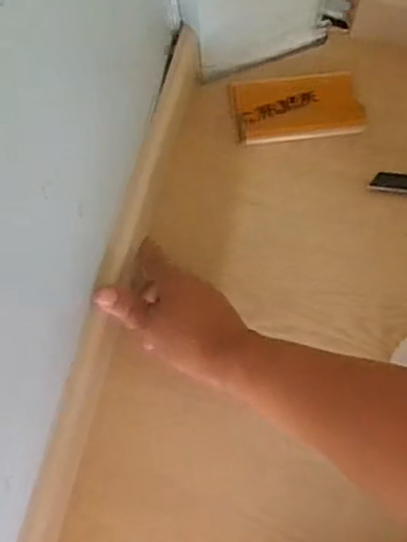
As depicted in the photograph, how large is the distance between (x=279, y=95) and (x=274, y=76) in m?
0.02

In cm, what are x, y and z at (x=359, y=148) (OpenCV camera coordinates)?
(15.3, -12.0, 62.9)

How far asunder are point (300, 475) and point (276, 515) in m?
0.04

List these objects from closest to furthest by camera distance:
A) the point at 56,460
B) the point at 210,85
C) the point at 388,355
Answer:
the point at 56,460, the point at 388,355, the point at 210,85

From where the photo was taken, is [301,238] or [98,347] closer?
[98,347]

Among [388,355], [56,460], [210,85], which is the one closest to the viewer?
[56,460]

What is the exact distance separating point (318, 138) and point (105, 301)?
264mm

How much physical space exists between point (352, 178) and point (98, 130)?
10.20 inches

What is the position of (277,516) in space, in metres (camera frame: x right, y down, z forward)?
(0.065, 0.216, 0.569)

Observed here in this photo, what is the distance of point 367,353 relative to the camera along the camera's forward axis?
598mm

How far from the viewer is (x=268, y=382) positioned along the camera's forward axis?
1.467 ft

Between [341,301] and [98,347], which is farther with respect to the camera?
[341,301]

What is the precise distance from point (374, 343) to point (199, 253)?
0.603 feet

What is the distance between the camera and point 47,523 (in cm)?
53.3

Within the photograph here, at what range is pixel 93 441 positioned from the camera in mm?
566

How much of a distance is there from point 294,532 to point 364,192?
1.049 ft

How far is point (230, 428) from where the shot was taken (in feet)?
1.90

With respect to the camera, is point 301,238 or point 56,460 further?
point 301,238

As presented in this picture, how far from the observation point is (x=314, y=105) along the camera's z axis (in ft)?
2.11

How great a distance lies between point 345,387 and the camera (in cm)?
41.7

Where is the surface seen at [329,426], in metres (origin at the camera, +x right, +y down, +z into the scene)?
(0.081, 0.100, 0.415)

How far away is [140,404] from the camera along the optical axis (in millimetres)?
572

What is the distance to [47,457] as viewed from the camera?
516 millimetres
